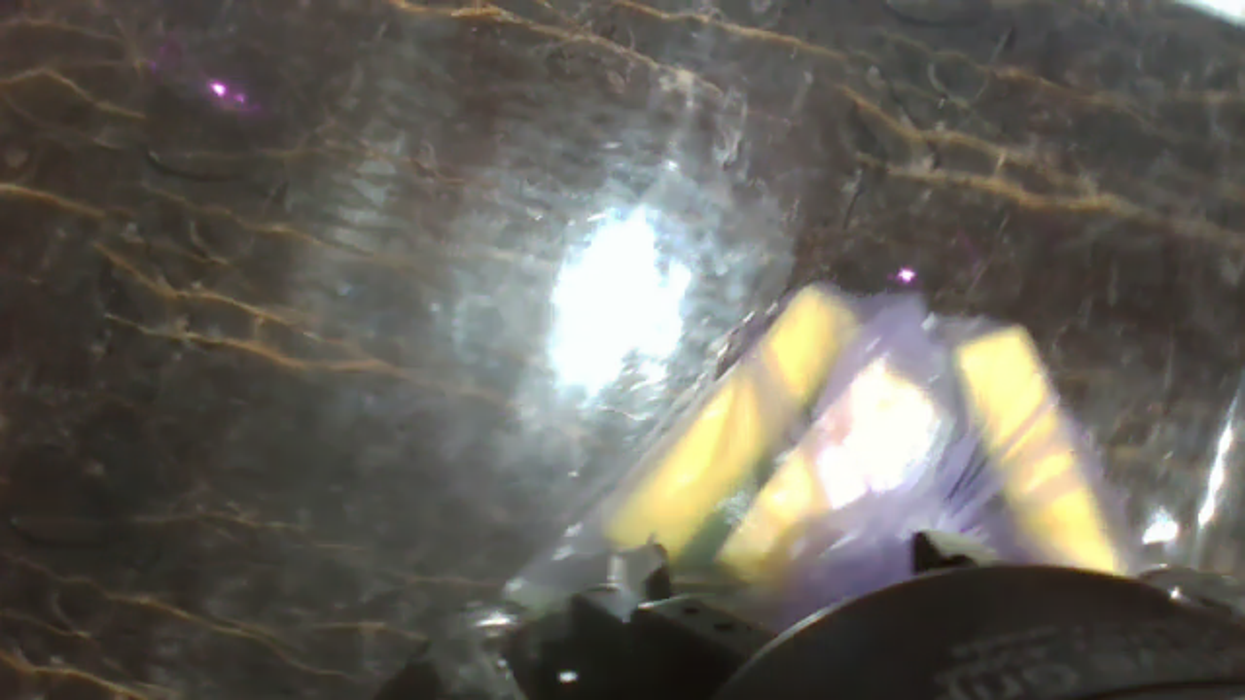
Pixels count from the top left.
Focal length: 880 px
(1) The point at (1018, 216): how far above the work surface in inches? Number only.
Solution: 0.0
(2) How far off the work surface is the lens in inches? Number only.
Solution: 13.6
